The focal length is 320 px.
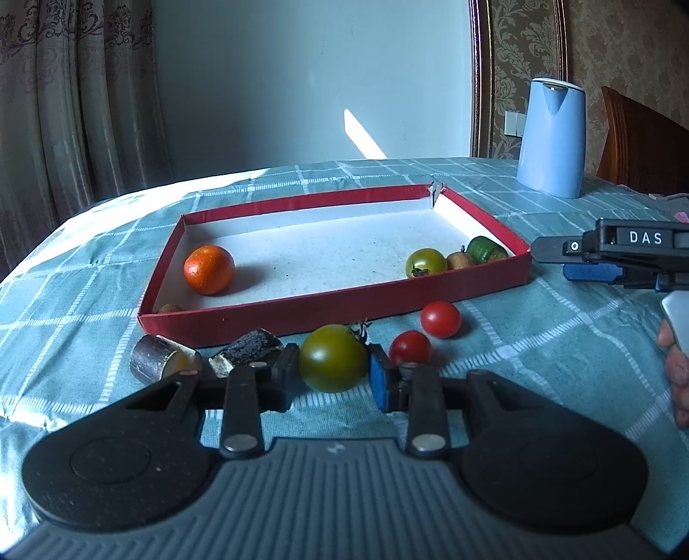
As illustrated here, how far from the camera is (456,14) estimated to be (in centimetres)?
81.5

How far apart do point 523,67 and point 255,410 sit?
1269 mm

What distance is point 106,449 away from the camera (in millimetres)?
47

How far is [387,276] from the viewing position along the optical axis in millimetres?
273

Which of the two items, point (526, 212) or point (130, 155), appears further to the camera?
point (130, 155)

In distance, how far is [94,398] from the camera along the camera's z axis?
0.15 m

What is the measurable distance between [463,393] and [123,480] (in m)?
0.09

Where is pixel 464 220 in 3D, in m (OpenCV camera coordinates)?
(0.148, -0.060, 0.344)

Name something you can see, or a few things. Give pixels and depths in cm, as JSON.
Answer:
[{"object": "blue kettle", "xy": [551, 138], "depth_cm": 46.4}, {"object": "dark green fruit", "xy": [487, 250], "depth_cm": 25.5}, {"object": "red tray", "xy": [345, 306], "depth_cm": 20.8}, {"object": "green tomato", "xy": [334, 364], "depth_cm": 12.9}, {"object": "small brown fruit", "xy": [170, 308], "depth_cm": 19.8}, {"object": "orange", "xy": [209, 276], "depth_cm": 23.9}]

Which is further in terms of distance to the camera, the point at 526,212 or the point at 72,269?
the point at 526,212

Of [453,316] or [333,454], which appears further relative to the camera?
[453,316]

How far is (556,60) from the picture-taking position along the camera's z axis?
2.541ft

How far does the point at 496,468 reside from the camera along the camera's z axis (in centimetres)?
4.7

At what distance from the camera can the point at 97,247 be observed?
0.35 m

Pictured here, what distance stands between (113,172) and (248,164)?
53.5 cm

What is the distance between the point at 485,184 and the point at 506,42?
0.76 metres

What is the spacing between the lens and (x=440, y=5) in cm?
81.2

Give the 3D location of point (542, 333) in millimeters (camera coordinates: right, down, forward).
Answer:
(153, 44, 198)
